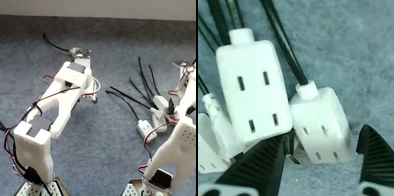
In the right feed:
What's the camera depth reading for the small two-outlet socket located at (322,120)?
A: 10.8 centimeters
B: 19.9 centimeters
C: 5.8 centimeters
A
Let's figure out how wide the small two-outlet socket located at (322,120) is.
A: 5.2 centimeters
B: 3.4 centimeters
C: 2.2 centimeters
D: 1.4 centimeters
B
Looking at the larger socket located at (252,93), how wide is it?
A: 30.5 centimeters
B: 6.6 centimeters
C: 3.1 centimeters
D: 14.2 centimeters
C
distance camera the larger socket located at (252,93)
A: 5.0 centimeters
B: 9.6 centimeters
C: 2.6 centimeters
B
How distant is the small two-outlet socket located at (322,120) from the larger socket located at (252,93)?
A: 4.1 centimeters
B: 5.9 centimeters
A
